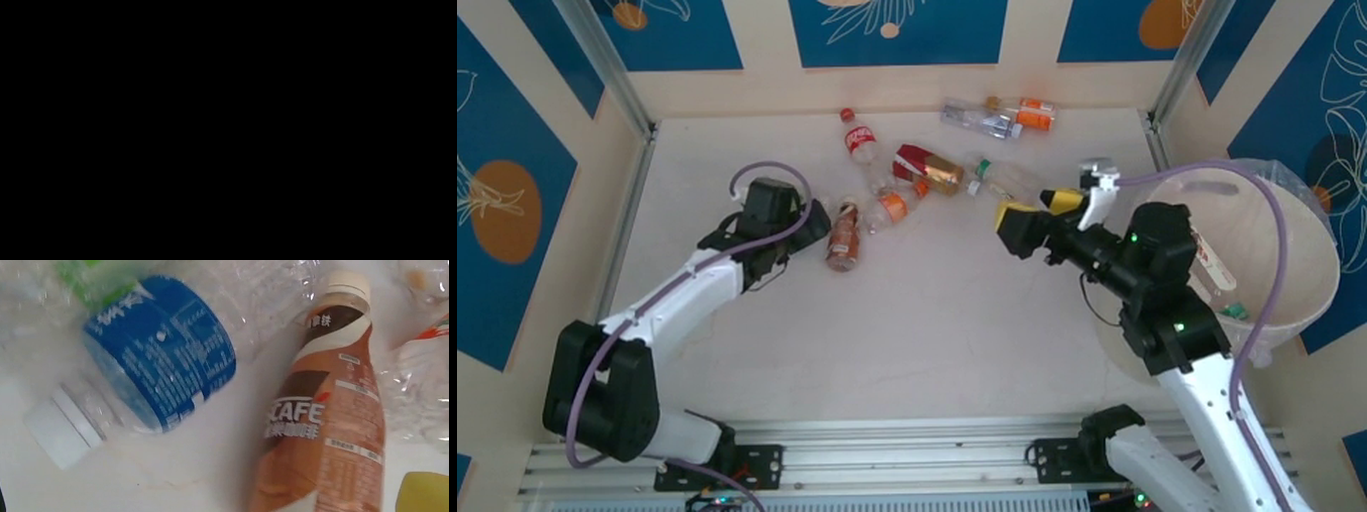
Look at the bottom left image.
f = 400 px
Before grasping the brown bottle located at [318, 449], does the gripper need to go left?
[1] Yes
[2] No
2
